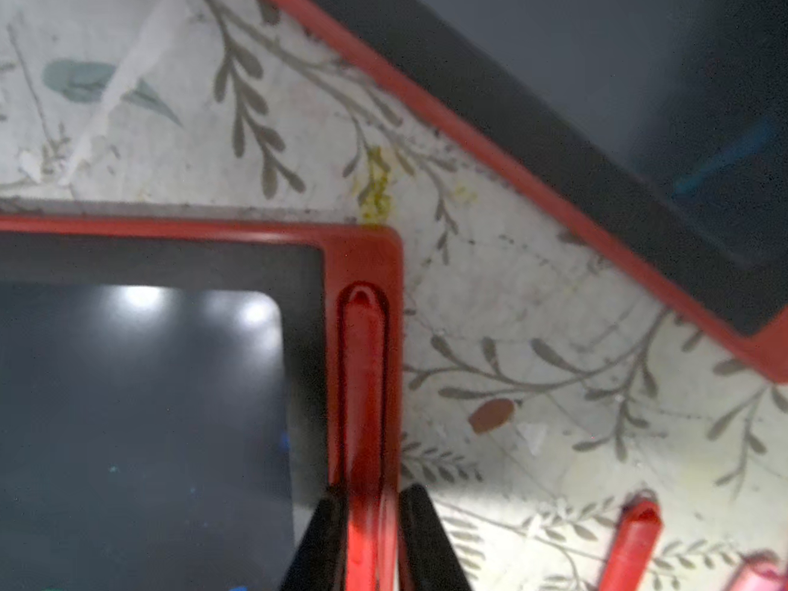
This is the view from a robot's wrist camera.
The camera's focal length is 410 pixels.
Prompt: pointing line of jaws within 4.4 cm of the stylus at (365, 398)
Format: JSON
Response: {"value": true}

